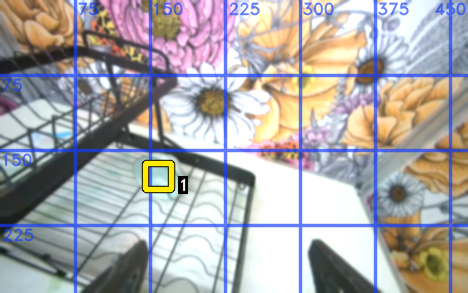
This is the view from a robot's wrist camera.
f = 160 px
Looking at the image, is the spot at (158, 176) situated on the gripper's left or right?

left

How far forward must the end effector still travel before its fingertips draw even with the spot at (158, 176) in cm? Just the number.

26.4

